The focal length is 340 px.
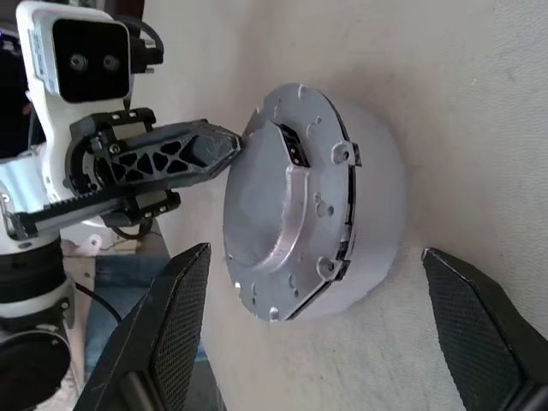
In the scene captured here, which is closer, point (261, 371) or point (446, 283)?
point (446, 283)

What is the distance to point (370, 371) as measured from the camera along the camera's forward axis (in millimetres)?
124

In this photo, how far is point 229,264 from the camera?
0.469ft

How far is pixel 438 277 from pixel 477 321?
1.6cm

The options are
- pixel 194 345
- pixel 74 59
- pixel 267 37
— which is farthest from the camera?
pixel 267 37

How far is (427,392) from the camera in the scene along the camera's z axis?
0.344 ft

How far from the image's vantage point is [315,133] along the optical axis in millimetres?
105

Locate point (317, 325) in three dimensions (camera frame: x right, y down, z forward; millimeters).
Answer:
(21, 54, 151)

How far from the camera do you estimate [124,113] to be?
160mm

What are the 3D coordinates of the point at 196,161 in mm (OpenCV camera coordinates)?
(-30, -18, 136)

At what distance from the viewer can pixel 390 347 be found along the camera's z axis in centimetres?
11.7

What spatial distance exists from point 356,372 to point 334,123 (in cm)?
9.6

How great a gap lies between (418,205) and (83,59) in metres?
0.16

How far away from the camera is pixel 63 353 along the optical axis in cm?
27.1

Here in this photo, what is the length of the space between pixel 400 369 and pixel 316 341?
4.4 cm

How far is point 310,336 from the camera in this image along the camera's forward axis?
0.15 metres

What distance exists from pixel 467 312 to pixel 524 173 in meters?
0.04

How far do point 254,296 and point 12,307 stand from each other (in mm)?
215

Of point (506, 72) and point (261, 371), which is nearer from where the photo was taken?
point (506, 72)

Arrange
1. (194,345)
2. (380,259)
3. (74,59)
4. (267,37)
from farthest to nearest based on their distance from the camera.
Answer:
(267,37) → (74,59) → (380,259) → (194,345)

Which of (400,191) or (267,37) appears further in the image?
(267,37)

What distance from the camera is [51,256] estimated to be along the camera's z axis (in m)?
0.25

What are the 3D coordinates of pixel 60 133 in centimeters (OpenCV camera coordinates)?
(-10.1, -3.4, 16.0)
